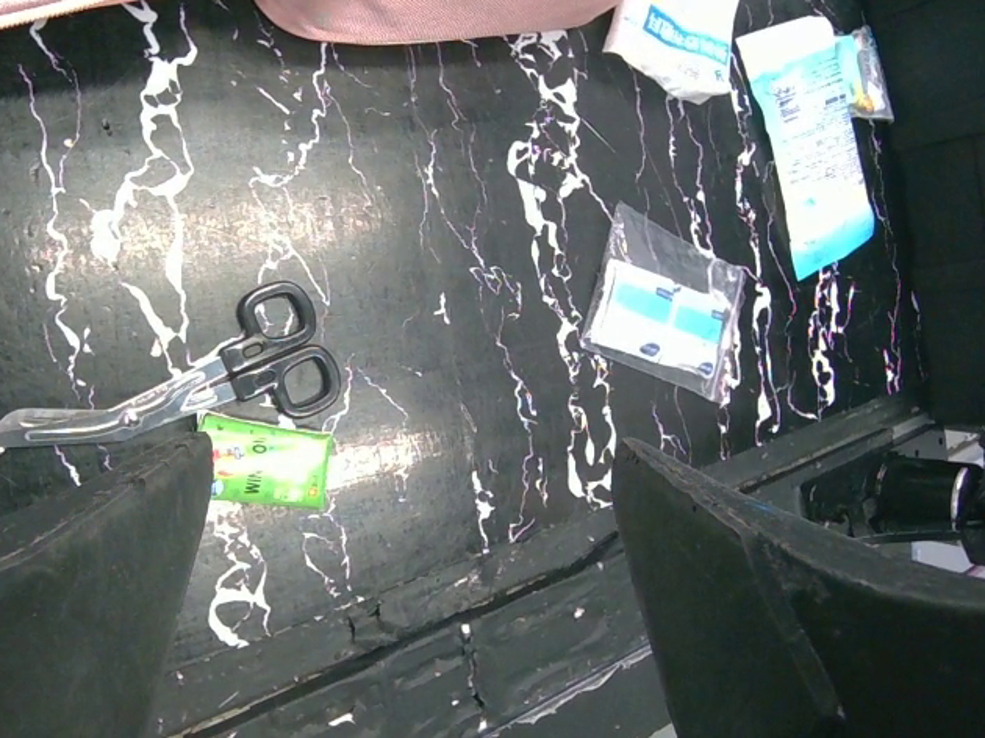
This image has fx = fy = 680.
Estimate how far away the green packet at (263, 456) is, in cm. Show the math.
Physical size ~ 3.4 cm
Endpoints: (258, 504), (268, 424)
Size in pixels = sqrt((268 - 258)**2 + (504 - 424)**2) = 81 px
Distance from the camera = focal length * physical size / size in pixels = 680 * 3.4 / 81 = 28.5 cm
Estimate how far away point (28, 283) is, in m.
0.259
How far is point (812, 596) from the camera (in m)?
0.076
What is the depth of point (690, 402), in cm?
43.8
